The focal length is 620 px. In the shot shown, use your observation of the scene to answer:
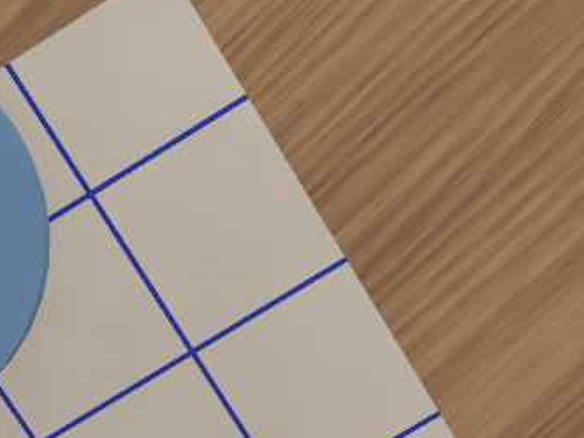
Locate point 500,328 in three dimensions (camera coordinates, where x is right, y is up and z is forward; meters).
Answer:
(0.052, -0.027, 0.158)

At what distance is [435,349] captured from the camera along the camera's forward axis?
158 millimetres

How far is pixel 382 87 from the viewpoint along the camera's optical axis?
0.496 ft

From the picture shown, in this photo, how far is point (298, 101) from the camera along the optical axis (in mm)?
151

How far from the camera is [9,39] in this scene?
14.7cm

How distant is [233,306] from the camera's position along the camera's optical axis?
15.3 cm

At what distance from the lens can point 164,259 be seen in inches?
5.95

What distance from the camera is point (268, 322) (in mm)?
154

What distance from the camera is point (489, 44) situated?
151mm

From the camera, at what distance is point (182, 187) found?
150mm
